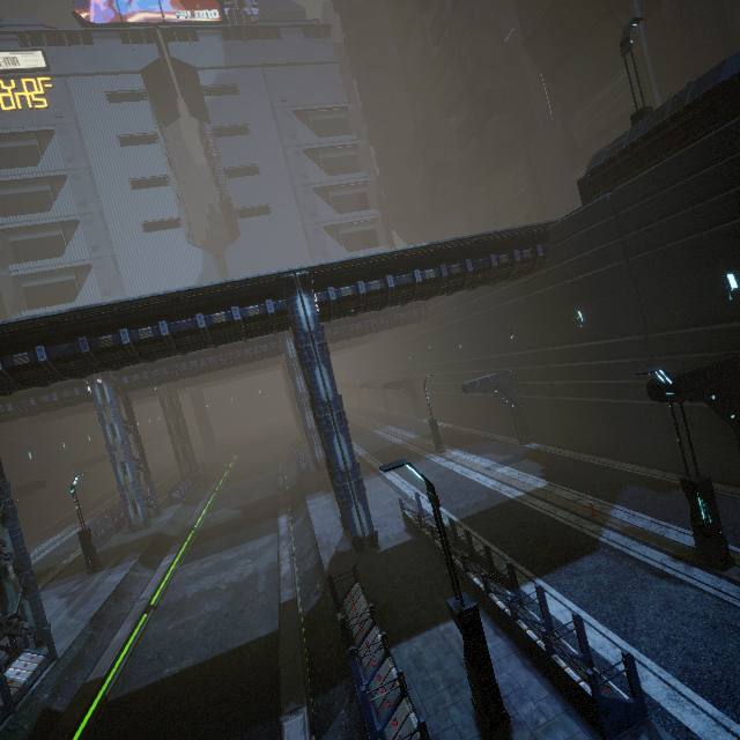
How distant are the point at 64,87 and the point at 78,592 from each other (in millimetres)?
62515

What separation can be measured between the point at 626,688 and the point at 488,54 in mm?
47508

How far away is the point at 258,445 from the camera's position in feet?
186

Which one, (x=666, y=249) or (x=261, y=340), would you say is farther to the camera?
(x=261, y=340)

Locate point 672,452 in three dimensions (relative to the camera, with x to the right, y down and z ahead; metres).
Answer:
(12.62, 3.45, 15.45)

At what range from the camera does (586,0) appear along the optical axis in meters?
25.8

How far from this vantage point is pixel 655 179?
13.3 metres

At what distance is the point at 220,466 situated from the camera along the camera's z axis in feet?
160

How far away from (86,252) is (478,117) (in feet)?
166

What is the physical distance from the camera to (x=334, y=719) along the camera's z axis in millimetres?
9391

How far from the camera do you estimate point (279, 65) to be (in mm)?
55875

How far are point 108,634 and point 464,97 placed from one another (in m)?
52.1

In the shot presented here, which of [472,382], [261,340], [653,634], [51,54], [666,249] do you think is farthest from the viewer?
[51,54]

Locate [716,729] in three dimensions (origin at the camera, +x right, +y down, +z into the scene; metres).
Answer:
(6.06, 6.28, 6.48)

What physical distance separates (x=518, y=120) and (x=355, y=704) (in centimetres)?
4576

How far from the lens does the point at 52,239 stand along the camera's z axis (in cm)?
4834

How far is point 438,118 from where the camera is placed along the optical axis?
5056 cm

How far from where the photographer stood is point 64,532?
1276 inches

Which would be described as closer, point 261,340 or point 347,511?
point 347,511

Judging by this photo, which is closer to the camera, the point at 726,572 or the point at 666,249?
the point at 726,572

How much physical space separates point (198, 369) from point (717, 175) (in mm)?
29974

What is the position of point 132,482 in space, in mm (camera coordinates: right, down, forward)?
(-17189, 8155, 26766)

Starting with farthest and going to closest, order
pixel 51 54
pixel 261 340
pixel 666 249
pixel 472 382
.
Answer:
1. pixel 51 54
2. pixel 261 340
3. pixel 472 382
4. pixel 666 249
